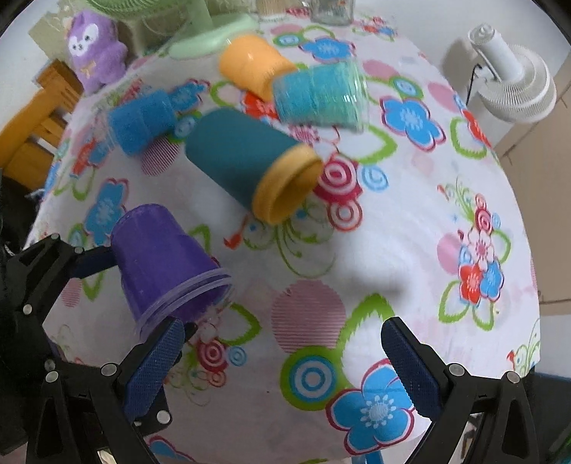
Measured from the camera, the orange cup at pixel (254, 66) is 19.8cm away.
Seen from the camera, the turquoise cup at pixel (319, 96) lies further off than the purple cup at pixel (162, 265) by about 6.3cm.
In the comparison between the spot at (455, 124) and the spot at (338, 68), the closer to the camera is the spot at (338, 68).
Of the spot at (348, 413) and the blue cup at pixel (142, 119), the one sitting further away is the blue cup at pixel (142, 119).
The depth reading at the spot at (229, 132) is 16.5cm.
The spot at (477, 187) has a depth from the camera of 19.1cm.
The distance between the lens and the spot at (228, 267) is 18.9cm.
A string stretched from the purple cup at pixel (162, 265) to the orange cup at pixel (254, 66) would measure 21.0cm.
